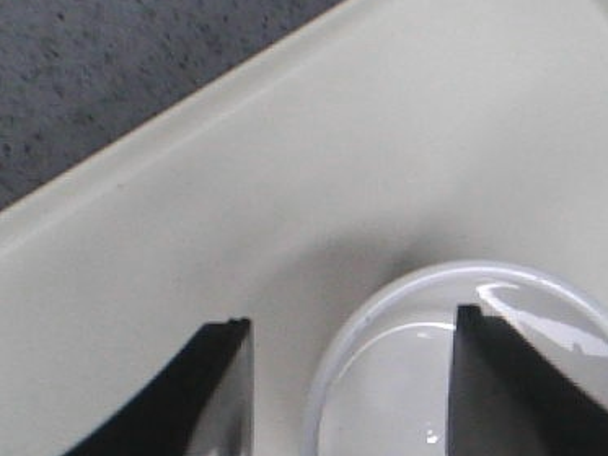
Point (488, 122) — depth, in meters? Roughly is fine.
0.30 meters
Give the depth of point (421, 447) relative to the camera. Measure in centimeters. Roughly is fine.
28 centimeters
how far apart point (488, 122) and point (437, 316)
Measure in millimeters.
78 millimeters
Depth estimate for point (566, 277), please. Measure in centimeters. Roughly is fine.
30 centimeters
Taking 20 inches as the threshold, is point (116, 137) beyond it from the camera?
no
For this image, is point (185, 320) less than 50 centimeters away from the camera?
yes
